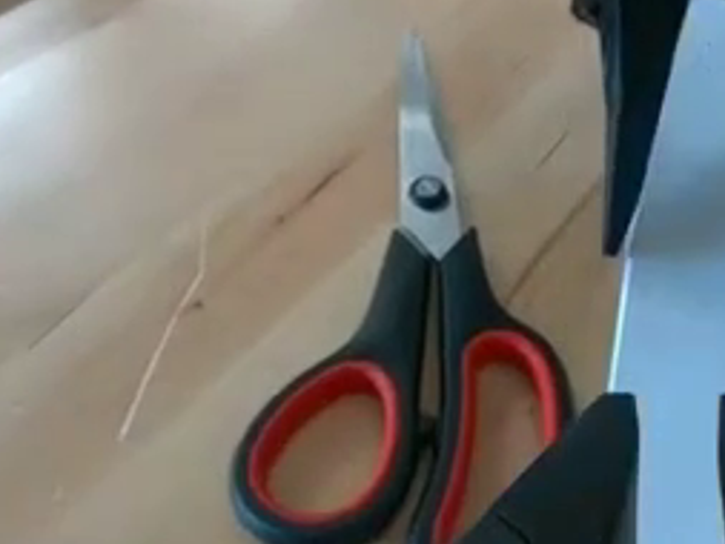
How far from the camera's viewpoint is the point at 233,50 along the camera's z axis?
1.080 feet

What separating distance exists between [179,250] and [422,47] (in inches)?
4.54

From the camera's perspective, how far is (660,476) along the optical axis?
21.2cm

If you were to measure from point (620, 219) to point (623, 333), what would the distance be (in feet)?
0.106

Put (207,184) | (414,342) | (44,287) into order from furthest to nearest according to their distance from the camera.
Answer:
(207,184) > (44,287) > (414,342)

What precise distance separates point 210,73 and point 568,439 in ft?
0.838

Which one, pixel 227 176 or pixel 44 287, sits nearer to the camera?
pixel 44 287

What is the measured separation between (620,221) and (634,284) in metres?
0.018

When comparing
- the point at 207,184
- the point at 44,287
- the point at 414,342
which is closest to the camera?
the point at 414,342

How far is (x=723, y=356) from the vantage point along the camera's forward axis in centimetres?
23.3

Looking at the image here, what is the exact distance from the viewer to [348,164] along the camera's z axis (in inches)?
11.37

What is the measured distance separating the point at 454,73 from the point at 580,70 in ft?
0.144

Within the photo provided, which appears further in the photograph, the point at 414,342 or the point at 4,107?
the point at 4,107

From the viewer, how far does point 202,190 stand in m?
0.285

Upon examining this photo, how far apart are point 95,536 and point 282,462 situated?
40 mm

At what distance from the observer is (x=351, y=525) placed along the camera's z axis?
0.203m

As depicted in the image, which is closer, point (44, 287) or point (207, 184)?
point (44, 287)

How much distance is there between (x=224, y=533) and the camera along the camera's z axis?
0.699 ft

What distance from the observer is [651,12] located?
0.232 meters

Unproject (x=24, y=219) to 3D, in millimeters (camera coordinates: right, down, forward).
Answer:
(-89, -14, 281)

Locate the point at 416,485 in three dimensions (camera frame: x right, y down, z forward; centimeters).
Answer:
(1.3, 4.9, 21.6)

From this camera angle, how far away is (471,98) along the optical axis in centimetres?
30.8

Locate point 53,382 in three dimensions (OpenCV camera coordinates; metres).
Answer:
(-0.071, 0.026, 0.244)
